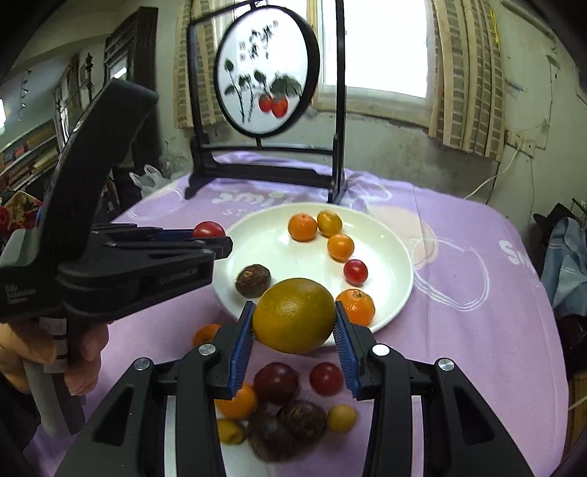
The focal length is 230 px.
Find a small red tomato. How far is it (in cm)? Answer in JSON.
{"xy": [355, 270], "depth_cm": 25.9}
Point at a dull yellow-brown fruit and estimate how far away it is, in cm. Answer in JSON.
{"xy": [231, 431], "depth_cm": 13.1}
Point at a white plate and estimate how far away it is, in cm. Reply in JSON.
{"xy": [261, 239], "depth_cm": 34.4}
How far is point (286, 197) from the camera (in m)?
0.454
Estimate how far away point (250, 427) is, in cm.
12.9
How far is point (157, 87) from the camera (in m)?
1.022
